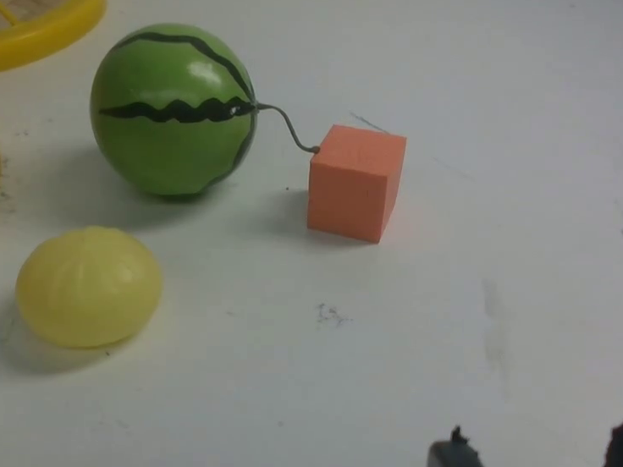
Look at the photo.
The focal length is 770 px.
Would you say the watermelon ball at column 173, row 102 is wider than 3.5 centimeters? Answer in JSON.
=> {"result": true}
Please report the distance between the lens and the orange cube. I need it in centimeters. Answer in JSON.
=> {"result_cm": 33.7}
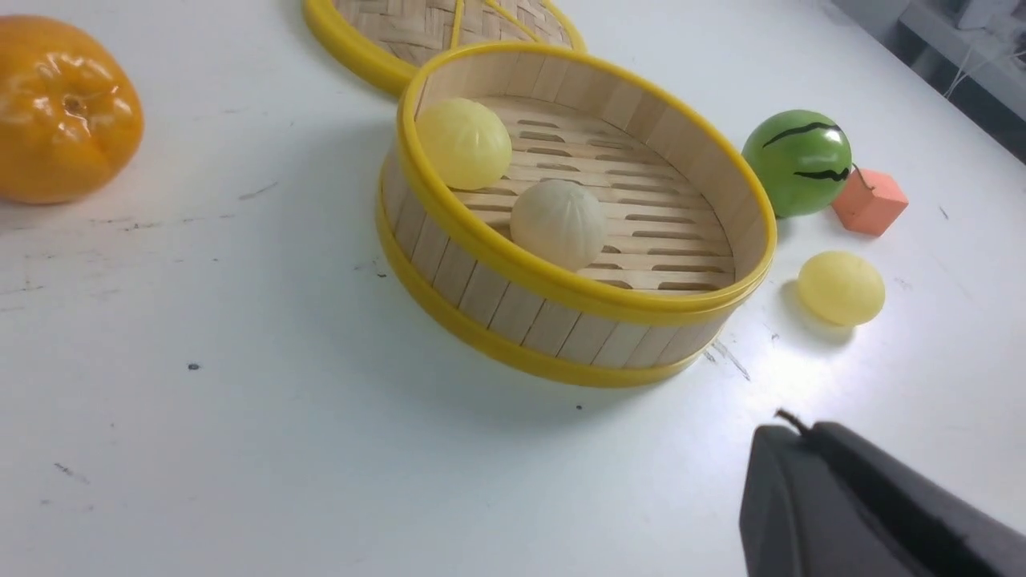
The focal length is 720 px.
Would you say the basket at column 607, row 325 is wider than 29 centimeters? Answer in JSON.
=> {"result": false}
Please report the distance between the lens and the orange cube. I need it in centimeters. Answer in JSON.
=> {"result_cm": 56.0}
